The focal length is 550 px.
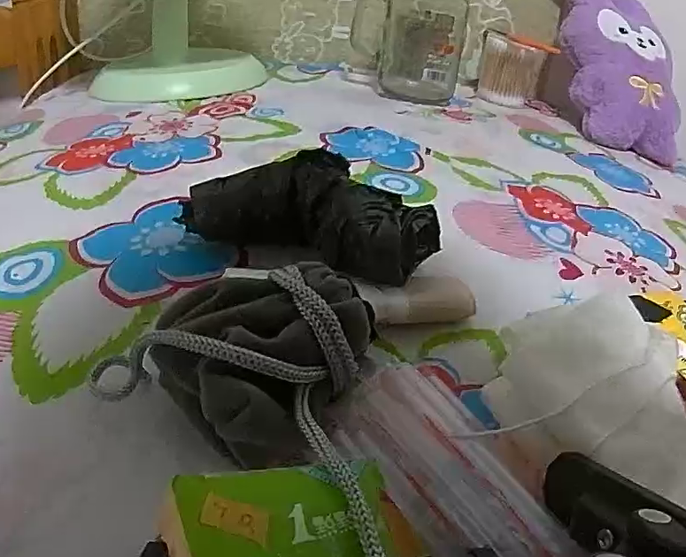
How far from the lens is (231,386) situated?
12.9 cm

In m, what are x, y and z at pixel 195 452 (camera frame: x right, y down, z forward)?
(-0.042, 0.048, 0.144)

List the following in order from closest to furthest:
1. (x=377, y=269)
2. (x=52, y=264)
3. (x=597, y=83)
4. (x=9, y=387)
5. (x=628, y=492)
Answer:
(x=628, y=492) → (x=9, y=387) → (x=377, y=269) → (x=52, y=264) → (x=597, y=83)

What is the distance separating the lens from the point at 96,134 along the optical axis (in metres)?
0.36

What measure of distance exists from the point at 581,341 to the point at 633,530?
61mm

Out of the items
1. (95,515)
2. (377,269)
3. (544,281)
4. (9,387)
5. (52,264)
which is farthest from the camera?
(544,281)

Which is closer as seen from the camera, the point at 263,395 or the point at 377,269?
the point at 263,395

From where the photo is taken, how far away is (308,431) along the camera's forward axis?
123 mm

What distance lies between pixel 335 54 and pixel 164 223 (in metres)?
0.43

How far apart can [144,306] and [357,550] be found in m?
0.13

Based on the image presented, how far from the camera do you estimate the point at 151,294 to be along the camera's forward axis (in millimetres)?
203

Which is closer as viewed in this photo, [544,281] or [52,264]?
[52,264]

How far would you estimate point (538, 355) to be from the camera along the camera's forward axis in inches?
5.40

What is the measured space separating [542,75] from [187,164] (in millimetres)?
471

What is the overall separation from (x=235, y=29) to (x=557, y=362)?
22.60 inches

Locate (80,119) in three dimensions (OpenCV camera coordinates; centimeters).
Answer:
(-20.8, -14.1, 39.9)

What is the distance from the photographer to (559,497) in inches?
4.50

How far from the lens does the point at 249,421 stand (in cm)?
13.0

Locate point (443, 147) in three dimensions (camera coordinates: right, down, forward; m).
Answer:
(0.073, -0.099, 0.390)

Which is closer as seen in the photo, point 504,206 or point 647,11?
point 504,206

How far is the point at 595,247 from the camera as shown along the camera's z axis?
0.939 ft

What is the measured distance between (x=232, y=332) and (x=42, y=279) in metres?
0.12

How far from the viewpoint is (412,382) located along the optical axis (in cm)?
14.2
